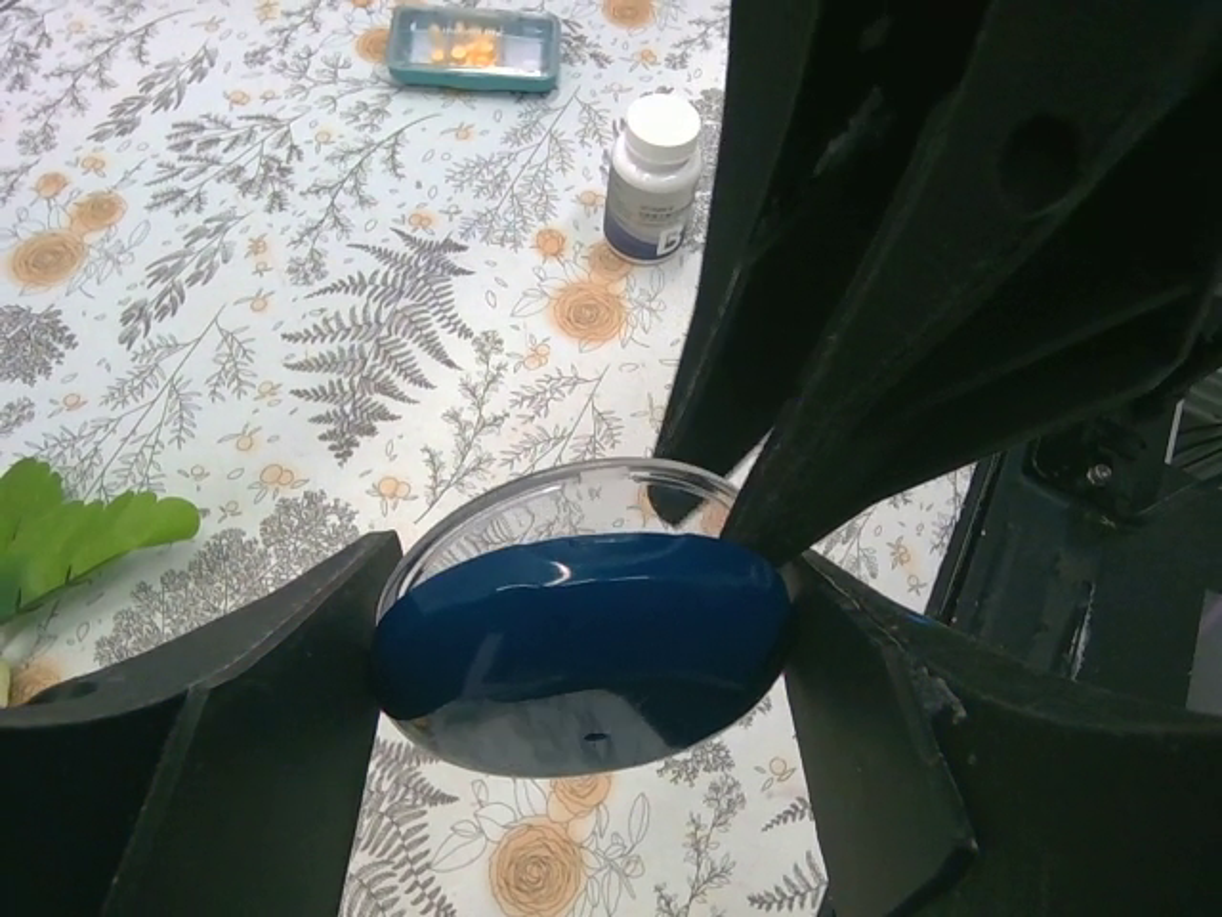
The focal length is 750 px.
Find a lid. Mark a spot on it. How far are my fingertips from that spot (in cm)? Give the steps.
Where the fingertips would meet: pixel (589, 556), depth ≈ 14.9 cm
Lid: pixel (663, 123), depth ≈ 38.5 cm
Forward = object depth - fingertip depth = 38.5 - 14.9 = 23.6 cm
Right of the fingertips ≈ 3.6 cm
Down from the fingertips ≈ -19.5 cm
Distance = sqrt(forward^2 + right^2 + down^2) = sqrt(23.6^2 + 3.6^2 + (-19.5)^2) = 30.8 cm
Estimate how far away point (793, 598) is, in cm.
13.1
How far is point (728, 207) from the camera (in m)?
0.110
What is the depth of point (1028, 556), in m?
0.395
